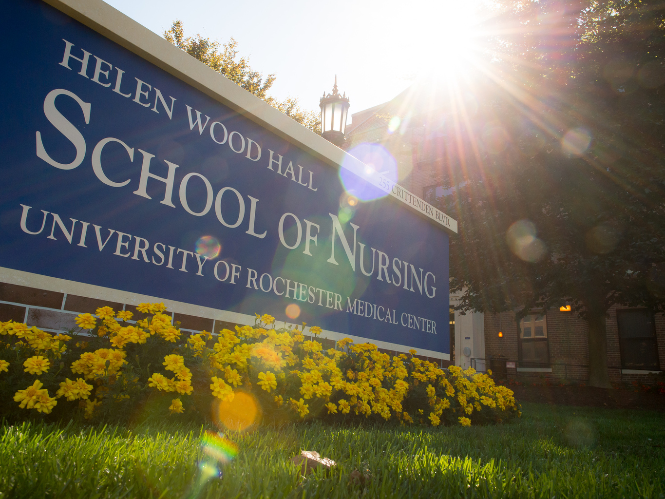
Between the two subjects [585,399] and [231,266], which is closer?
[231,266]

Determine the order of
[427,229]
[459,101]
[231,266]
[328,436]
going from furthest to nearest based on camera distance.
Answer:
[459,101], [427,229], [231,266], [328,436]

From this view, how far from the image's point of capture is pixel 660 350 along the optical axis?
16835mm

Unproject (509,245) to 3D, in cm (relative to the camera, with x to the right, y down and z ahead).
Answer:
(521, -11, 1414)

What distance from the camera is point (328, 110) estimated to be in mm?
6274

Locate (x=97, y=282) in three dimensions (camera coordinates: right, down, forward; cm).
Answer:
(-169, 24, 337)

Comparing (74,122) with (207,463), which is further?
(74,122)

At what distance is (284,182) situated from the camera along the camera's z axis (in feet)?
16.6

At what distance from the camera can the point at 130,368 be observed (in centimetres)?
263

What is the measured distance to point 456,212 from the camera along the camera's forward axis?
50.2 feet

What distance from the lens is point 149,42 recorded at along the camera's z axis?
3.86 metres

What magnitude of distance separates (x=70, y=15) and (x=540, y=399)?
45.7 ft

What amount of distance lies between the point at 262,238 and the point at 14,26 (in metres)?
2.53

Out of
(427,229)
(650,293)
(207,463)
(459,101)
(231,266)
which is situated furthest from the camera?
(459,101)

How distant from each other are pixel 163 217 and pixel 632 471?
11.7 feet

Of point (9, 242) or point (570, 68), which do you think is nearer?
point (9, 242)

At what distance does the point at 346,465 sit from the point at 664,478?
1.78 metres

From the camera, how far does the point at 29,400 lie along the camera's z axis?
7.14ft

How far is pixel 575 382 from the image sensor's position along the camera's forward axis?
1713 cm

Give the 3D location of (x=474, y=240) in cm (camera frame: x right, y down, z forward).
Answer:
(440, -28, 1485)

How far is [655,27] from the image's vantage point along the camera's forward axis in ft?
36.8

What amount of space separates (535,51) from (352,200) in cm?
986

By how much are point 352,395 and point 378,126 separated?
24.6m
